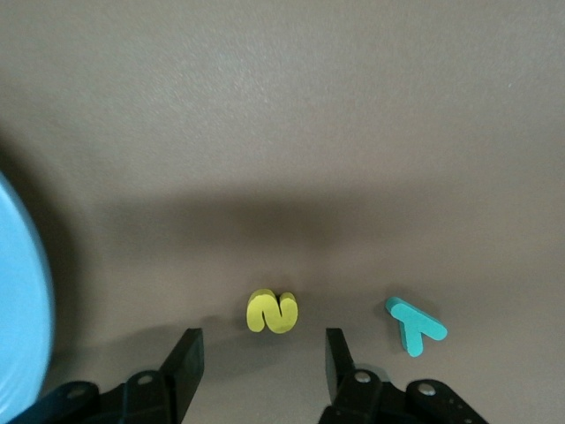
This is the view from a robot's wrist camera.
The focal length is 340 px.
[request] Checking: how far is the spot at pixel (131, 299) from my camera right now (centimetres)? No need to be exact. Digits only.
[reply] 16
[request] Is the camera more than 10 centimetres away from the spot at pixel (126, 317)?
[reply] Yep.
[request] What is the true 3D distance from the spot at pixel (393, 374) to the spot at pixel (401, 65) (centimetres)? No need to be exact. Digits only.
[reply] 16
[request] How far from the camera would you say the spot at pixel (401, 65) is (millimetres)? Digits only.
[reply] 157
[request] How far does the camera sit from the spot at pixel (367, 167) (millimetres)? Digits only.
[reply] 164
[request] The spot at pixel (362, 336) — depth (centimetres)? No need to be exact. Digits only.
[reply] 18
